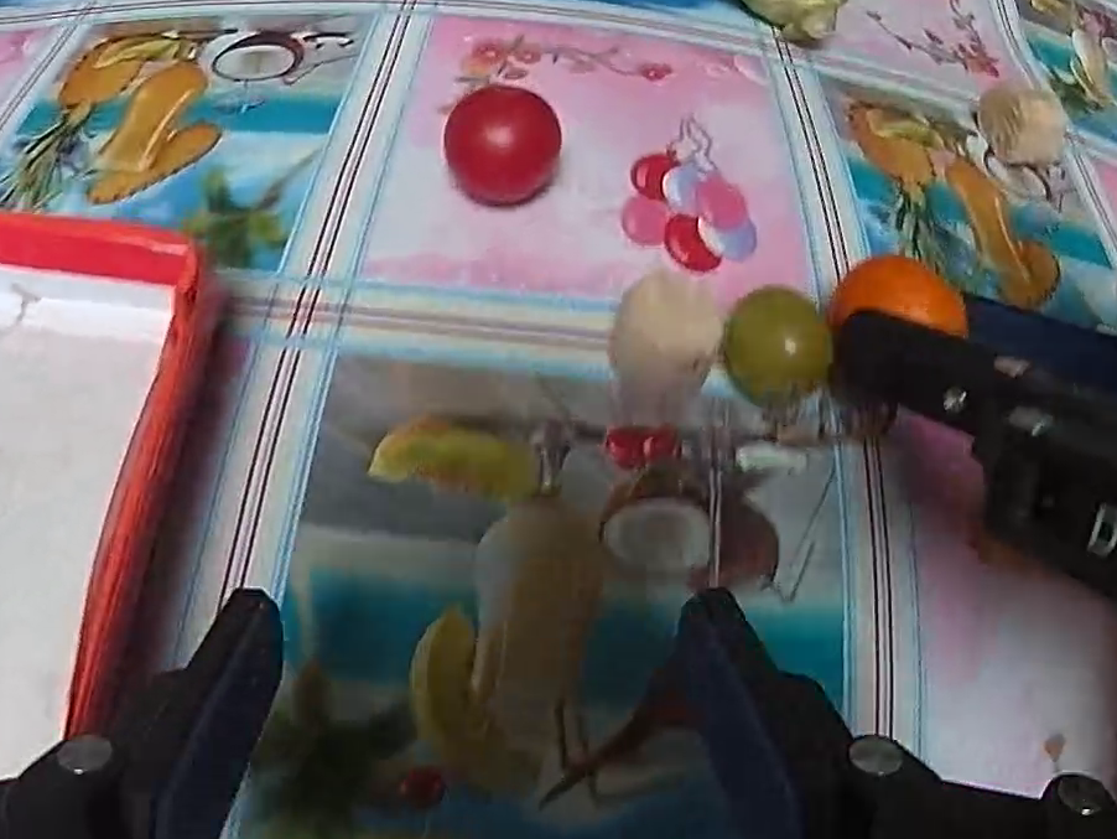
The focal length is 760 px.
Which side edge of the image is the green fruit at (773, 341) not nearer to than the red tomato at (504, 140), left or right?
Answer: left
So that the arms' paths don't cross, which object should the right-hand arm in the image handle, the red tomato at (504, 140) or the green fruit at (773, 341)?
Answer: the green fruit
